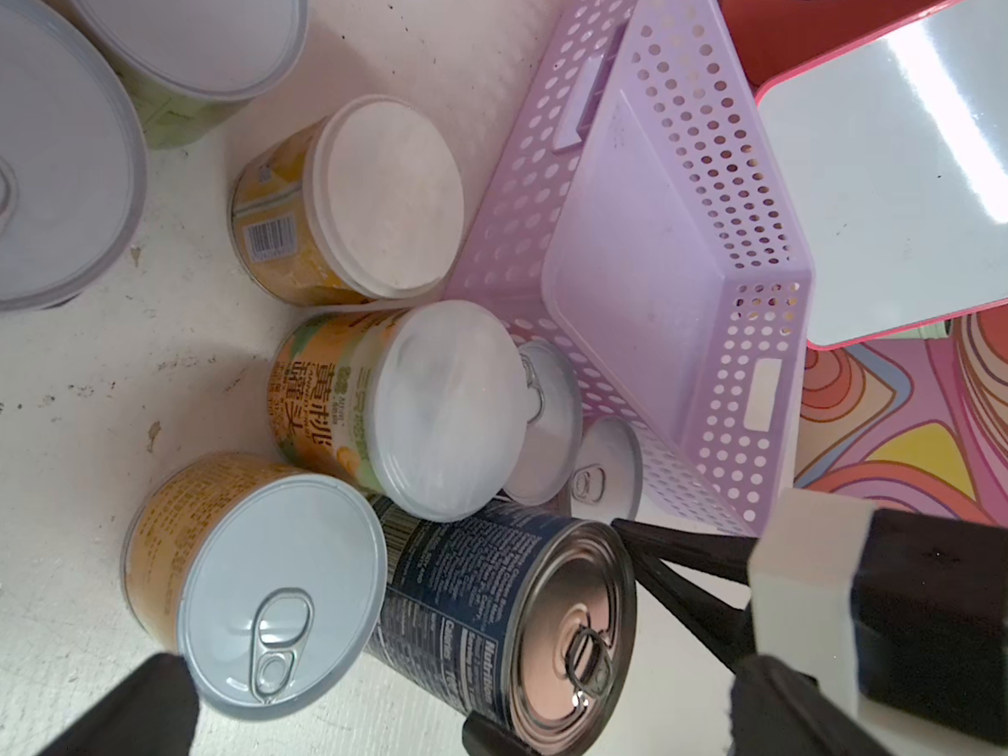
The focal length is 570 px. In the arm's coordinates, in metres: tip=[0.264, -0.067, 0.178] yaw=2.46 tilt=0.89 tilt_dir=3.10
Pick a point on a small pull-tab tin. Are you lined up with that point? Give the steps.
Small pull-tab tin: at (274, 645)
Where the gripper would land if lowered vertically: (209, 549)
Gap right in the image ≈ 0.021 m
Gap up in the image ≈ -0.033 m
Image right, in the arm's axes = (cos(yaw), sin(yaw)) = (cos(2.46), sin(2.46)) = (-0.777, 0.630)
Image up, in the arm's axes = (-sin(yaw), cos(yaw)) = (-0.630, -0.777)
Move = gap right * image right + gap up * image up = 0.021 * (-0.777, 0.630) + (-0.033) * (-0.630, -0.777) = (0.004, 0.039) m
Goal = tip + move = (0.264, -0.067) + (0.004, 0.039) = (0.268, -0.028) m
Length of the move = sqrt(0.004^2 + 0.039^2) = 0.039 m
Lined up (within 0.02 m)? 0.039 >= 0.02, so no
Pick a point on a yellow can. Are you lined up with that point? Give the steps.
Yellow can: at (257, 542)
Where the gripper would land if lowered vertically: (209, 549)
Gap right in the image ≈ 0.015 m
Gap up in the image ≈ -0.001 m
Image right, in the arm's axes = (cos(yaw), sin(yaw)) = (cos(2.46), sin(2.46)) = (-0.777, 0.630)
Image up, in the arm's axes = (-sin(yaw), cos(yaw)) = (-0.630, -0.777)
Move = gap right * image right + gap up * image up = 0.015 * (-0.777, 0.630) + (-0.001) * (-0.630, -0.777) = (-0.011, 0.010) m
Goal = tip + move = (0.264, -0.067) + (-0.011, 0.010) = (0.253, -0.057) m
Length of the move = sqrt((-0.011)^2 + 0.010^2) = 0.015 m
Lined up (within 0.02 m)? 0.015 < 0.02, so yes
